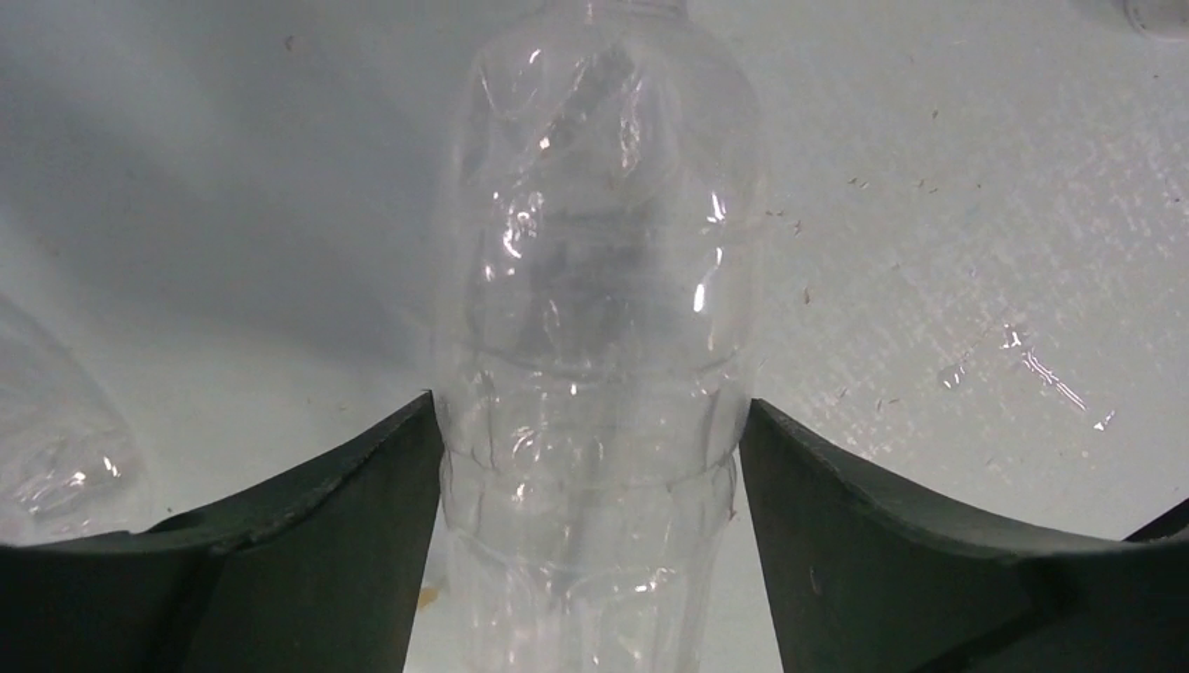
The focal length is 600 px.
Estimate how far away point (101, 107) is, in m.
0.13
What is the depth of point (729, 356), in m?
0.17
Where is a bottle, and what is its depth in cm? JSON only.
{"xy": [600, 195], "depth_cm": 14.4}
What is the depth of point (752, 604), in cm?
20.8
